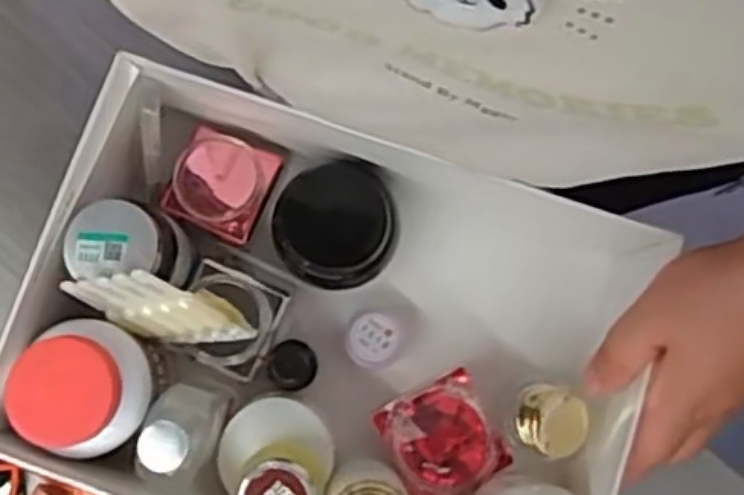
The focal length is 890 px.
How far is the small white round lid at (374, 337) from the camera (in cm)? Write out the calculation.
Edge pixels: (344, 339), (404, 339)
True size ≈ 3.4 cm
Apparent size = 404 - 344 = 60 px
Depth = focal length * true size / apparent size = 890 * 3.4 / 60 = 50.4 cm
